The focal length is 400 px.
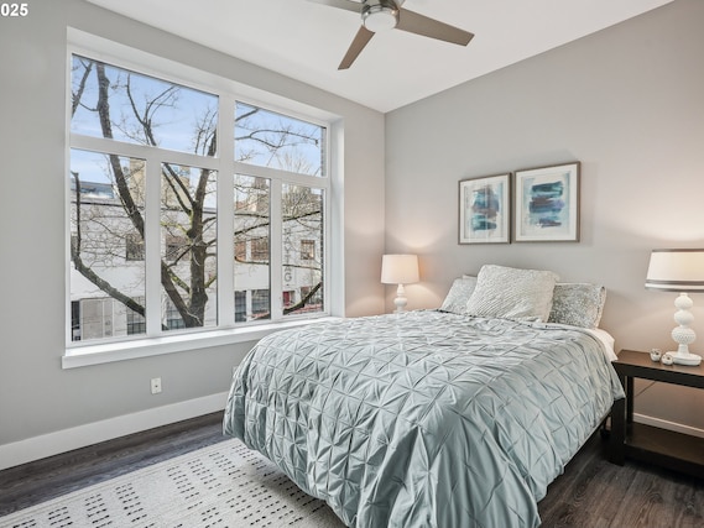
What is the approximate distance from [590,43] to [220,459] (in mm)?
3823

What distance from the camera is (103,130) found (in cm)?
294

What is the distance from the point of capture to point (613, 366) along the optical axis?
7.54 ft

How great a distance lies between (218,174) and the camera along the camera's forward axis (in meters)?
3.47

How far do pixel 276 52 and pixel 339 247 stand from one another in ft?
6.12

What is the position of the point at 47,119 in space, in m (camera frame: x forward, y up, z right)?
(2.53, 0.88, -1.85)

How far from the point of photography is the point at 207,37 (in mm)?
3045

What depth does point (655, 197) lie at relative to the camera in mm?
2623

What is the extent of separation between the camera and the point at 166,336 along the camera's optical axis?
125 inches

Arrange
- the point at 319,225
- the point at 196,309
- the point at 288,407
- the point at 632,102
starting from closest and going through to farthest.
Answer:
the point at 288,407
the point at 632,102
the point at 196,309
the point at 319,225

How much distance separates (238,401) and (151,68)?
255cm

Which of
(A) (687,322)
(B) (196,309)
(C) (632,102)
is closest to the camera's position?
(A) (687,322)

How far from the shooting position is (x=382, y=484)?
4.61ft

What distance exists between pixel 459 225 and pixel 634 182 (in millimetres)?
1445

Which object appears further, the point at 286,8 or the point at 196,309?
the point at 196,309

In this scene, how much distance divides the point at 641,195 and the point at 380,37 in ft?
7.15

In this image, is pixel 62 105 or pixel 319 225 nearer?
pixel 62 105

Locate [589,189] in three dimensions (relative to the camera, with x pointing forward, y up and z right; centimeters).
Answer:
(293, 55, 177)

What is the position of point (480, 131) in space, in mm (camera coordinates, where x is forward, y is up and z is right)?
(3648, 1211, 1181)

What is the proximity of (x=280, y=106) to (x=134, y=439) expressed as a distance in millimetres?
3007

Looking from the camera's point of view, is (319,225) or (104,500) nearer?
(104,500)

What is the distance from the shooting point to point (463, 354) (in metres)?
1.81

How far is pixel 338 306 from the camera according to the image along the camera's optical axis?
13.9 ft
